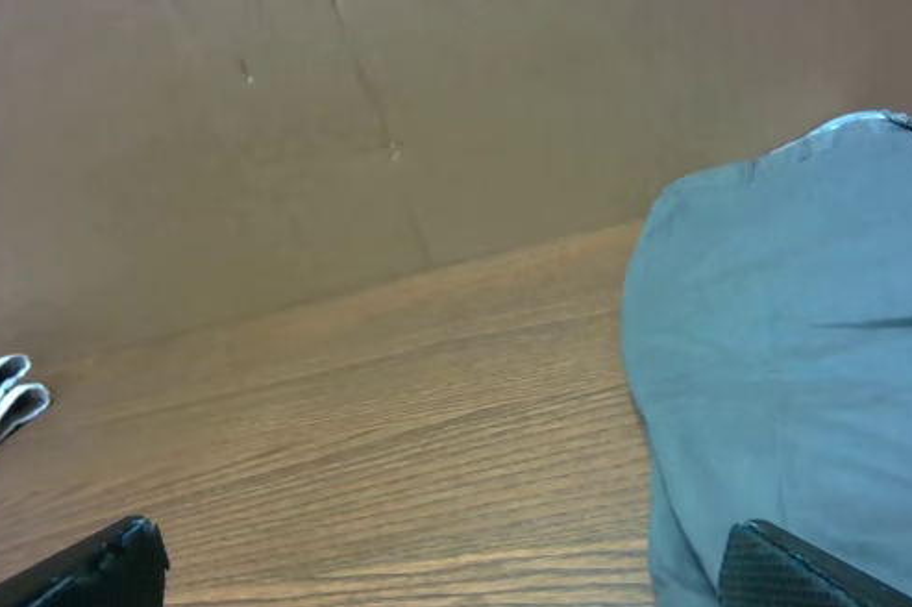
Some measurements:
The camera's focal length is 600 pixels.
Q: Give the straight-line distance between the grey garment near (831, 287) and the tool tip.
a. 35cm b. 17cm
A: a
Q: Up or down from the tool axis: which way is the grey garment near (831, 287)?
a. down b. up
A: a
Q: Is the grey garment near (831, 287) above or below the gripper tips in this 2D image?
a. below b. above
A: b
